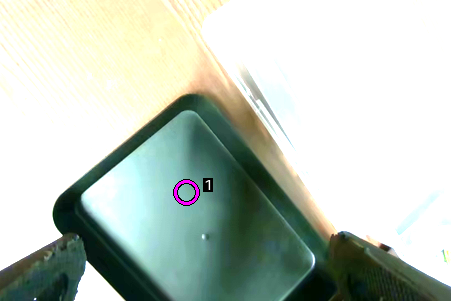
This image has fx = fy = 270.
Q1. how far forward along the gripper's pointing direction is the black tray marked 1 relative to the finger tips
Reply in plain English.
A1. Around 181 mm forward.

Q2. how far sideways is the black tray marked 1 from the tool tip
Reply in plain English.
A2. I'd say 21 mm to the left.

